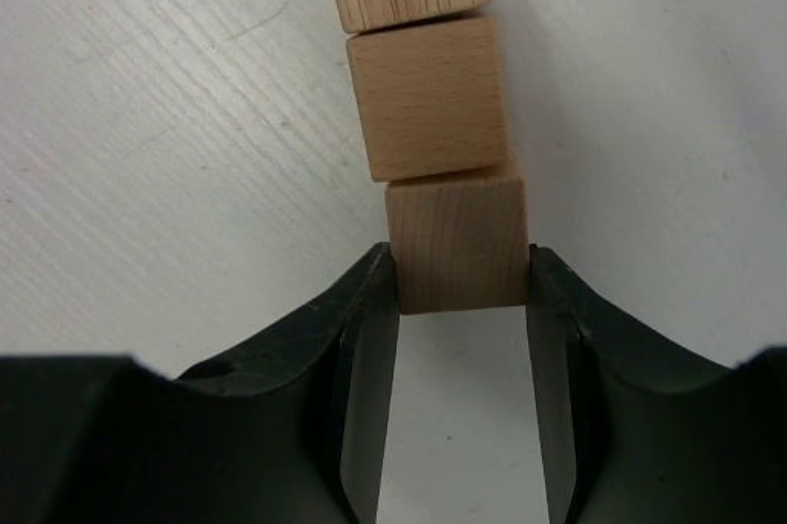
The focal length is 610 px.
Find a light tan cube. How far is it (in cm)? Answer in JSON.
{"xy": [457, 238], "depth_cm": 13.0}
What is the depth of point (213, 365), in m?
0.08
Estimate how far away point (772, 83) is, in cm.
15.2
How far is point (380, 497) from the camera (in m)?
0.18
